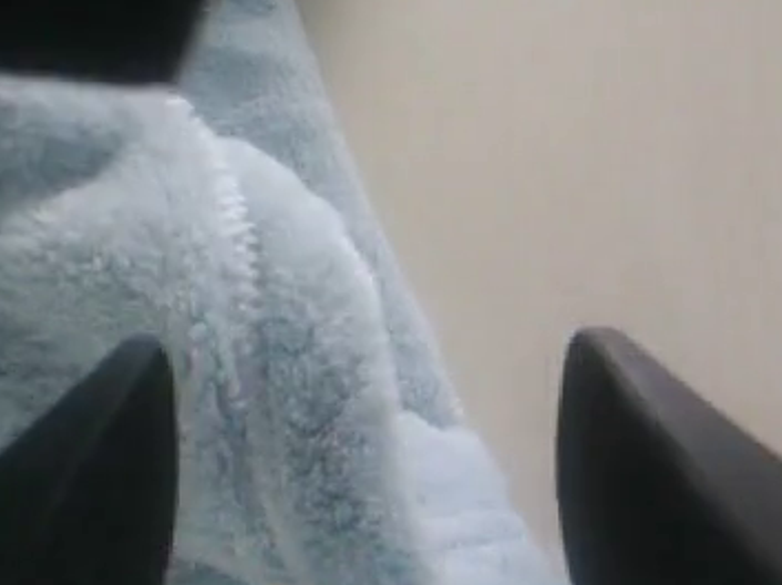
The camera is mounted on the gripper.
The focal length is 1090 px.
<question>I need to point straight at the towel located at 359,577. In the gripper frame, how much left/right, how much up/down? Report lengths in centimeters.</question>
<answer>It's 0.3 centimeters left and 4.6 centimeters down.</answer>
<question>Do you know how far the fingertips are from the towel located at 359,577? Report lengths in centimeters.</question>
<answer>Estimated at 5.9 centimeters.</answer>
